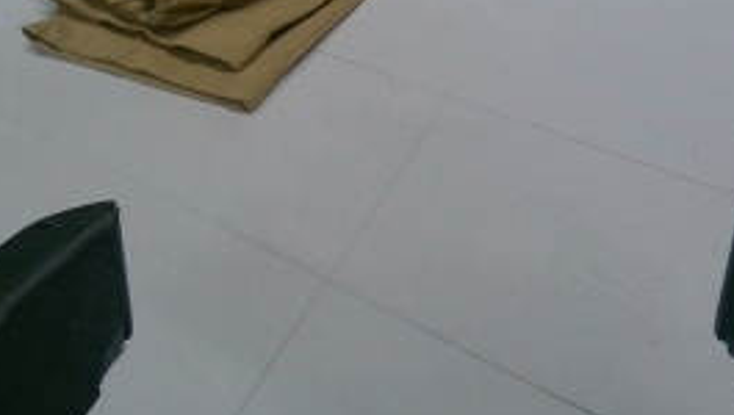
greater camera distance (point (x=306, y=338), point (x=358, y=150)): Point (x=358, y=150)
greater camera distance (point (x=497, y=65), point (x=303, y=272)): Point (x=497, y=65)
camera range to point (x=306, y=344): 0.196 metres
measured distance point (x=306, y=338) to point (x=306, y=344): 0.002 metres
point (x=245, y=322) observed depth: 0.202 metres
